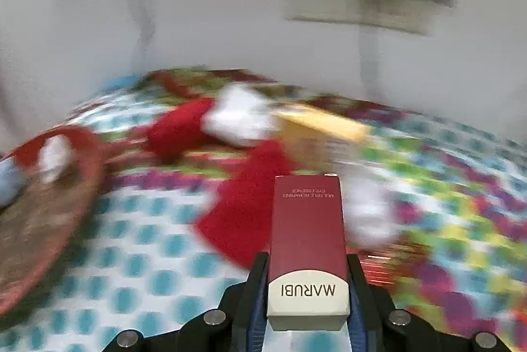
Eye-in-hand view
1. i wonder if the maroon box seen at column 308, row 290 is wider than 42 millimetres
no
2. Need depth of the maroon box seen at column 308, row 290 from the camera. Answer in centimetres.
9.7 centimetres.
